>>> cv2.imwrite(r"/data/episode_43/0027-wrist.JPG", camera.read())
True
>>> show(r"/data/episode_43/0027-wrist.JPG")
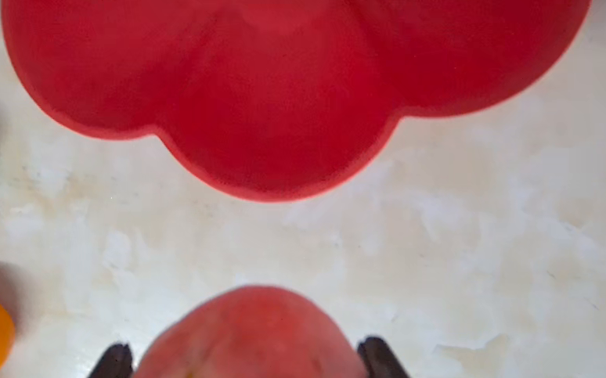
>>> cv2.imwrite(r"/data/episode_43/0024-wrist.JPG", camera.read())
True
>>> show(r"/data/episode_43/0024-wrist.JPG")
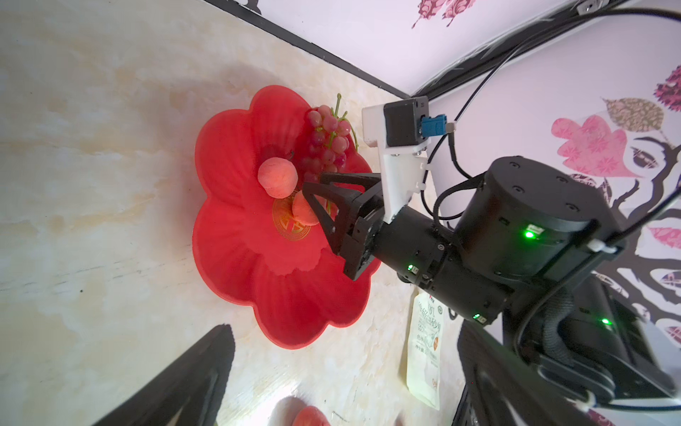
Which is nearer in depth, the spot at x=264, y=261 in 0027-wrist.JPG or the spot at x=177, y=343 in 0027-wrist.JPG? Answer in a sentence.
Between the spot at x=264, y=261 in 0027-wrist.JPG and the spot at x=177, y=343 in 0027-wrist.JPG, the lens is nearest to the spot at x=177, y=343 in 0027-wrist.JPG.
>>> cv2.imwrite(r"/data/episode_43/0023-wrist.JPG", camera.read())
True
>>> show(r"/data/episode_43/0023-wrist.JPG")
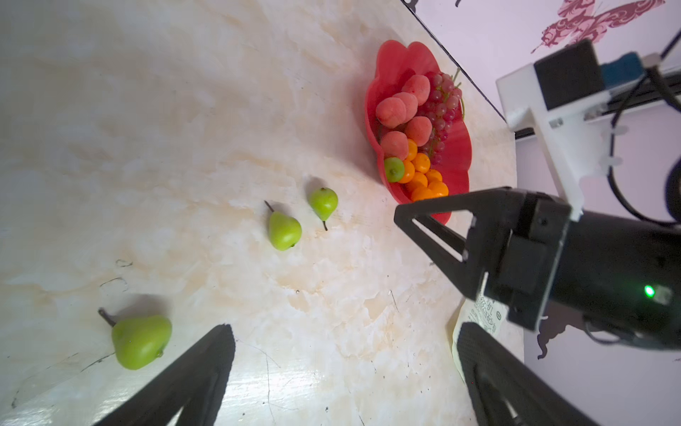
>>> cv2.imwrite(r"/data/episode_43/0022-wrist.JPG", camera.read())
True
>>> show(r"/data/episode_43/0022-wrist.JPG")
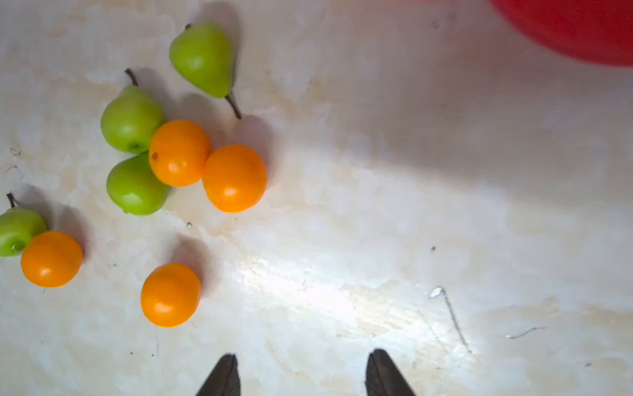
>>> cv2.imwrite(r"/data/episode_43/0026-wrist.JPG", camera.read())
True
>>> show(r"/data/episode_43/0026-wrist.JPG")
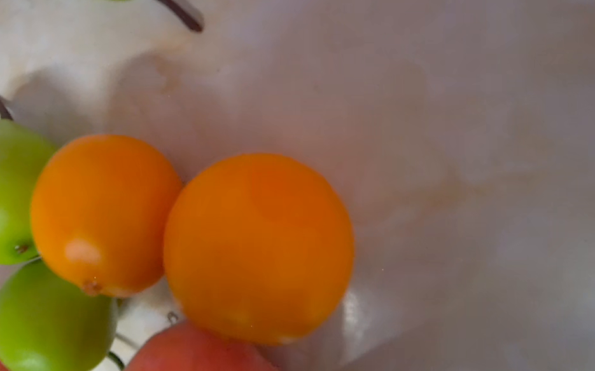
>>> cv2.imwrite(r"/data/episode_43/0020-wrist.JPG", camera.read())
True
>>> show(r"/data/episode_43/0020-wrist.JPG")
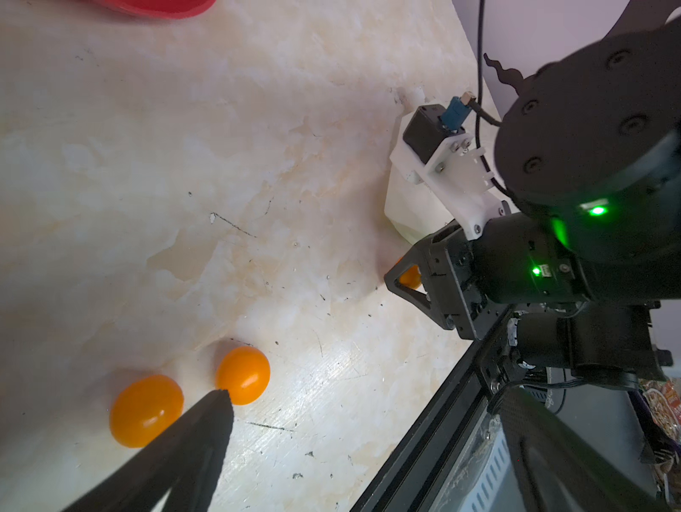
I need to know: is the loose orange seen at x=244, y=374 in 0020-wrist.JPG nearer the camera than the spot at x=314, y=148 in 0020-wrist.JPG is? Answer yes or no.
yes
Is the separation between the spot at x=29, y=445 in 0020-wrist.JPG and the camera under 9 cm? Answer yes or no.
no
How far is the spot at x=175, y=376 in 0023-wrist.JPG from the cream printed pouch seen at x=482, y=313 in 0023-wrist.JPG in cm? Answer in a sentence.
The Euclidean distance from the spot at x=175, y=376 in 0023-wrist.JPG to the cream printed pouch seen at x=482, y=313 in 0023-wrist.JPG measures 54.2 cm.
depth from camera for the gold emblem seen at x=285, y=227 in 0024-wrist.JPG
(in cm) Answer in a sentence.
From where the picture was taken, the gold emblem seen at x=285, y=227 in 0024-wrist.JPG is about 28.4 cm away.
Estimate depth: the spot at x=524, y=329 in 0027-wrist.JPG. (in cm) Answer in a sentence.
The camera's distance to the spot at x=524, y=329 in 0027-wrist.JPG comes out to 23.6 cm.
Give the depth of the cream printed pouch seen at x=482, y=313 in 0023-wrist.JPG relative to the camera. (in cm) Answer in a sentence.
Looking through the camera, the cream printed pouch seen at x=482, y=313 in 0023-wrist.JPG is about 47.3 cm away.
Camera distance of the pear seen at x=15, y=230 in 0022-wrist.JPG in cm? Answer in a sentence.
From where the picture was taken, the pear seen at x=15, y=230 in 0022-wrist.JPG is about 21.0 cm away.
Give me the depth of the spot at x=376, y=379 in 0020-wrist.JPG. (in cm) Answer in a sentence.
Measured from the camera, the spot at x=376, y=379 in 0020-wrist.JPG is 26.3 cm away.
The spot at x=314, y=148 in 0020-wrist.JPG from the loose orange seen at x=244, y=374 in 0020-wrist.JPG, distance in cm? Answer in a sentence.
The vector from the spot at x=314, y=148 in 0020-wrist.JPG to the loose orange seen at x=244, y=374 in 0020-wrist.JPG has a length of 19.1 cm.
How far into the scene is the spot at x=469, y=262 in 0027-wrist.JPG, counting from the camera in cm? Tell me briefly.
The spot at x=469, y=262 in 0027-wrist.JPG sits 23.4 cm from the camera.
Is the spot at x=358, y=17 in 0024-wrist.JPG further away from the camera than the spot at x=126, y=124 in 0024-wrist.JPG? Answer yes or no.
yes
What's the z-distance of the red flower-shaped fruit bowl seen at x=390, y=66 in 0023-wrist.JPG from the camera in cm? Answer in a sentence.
The red flower-shaped fruit bowl seen at x=390, y=66 in 0023-wrist.JPG lies at roughly 33.6 cm from the camera.
